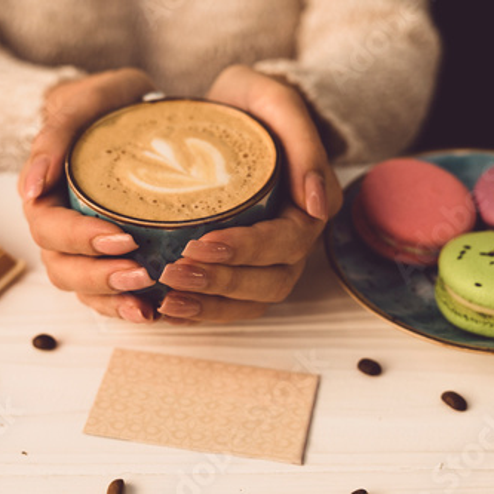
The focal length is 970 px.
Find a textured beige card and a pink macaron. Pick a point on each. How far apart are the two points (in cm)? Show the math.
Textured beige card: at (203, 405), depth: about 40.1 cm
Pink macaron: at (411, 209), depth: about 44.7 cm
Gap across the image: about 12.7 cm
Depth gap = 44.7 - 40.1 = 4.6 cm
Distance = sqrt(gap across the image^2 + depth gap^2) = sqrt(12.7^2 + 4.6^2) = 13.5 cm
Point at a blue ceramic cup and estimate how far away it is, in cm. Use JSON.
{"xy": [169, 169], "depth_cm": 41.0}
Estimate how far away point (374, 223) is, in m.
0.446
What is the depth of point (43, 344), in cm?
42.5
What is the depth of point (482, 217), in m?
0.448
